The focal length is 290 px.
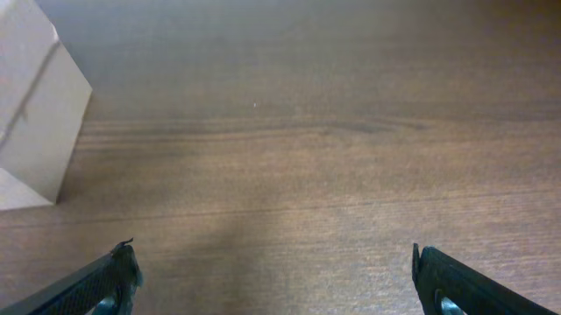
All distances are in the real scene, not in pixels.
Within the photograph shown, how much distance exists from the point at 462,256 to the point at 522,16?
15.97 inches

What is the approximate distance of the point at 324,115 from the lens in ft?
0.92

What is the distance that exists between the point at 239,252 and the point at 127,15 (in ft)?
1.20

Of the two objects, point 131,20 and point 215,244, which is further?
point 131,20

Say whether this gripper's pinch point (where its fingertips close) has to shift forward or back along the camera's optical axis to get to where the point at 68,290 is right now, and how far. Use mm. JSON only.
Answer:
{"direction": "back", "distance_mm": 30}

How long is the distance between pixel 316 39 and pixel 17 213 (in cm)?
34.5

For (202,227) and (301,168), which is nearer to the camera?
(202,227)

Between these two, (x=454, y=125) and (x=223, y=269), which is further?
(x=454, y=125)

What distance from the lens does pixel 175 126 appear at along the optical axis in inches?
10.58

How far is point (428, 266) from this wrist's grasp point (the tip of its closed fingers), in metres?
0.05

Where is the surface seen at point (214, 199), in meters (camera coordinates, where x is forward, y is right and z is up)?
(0.225, -0.050, -0.034)

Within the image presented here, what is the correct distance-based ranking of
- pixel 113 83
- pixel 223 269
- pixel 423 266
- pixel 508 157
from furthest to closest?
pixel 113 83 > pixel 508 157 > pixel 223 269 > pixel 423 266

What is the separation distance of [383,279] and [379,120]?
5.90 inches

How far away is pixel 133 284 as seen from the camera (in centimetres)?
9.3

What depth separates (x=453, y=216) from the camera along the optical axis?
22.1 cm

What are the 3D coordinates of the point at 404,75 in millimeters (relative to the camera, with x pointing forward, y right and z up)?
(320, 143, 91)

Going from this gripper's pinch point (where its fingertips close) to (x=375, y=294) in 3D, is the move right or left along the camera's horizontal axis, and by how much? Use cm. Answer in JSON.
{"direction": "right", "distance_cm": 6.5}

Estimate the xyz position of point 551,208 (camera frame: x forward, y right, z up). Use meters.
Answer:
(0.227, 0.220, -0.042)

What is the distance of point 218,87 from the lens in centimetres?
30.1

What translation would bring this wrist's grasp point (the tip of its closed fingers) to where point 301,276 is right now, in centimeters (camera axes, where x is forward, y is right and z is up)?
(9.8, 1.7, -4.7)

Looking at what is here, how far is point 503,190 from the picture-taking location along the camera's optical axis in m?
0.23

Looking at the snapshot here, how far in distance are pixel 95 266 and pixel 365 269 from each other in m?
0.17

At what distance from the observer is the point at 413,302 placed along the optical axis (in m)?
0.18

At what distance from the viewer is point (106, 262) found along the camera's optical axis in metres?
0.08

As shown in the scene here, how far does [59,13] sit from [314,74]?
14.24 inches

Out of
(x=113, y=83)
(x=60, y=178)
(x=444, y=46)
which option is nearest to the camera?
(x=60, y=178)

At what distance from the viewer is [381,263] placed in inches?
7.81
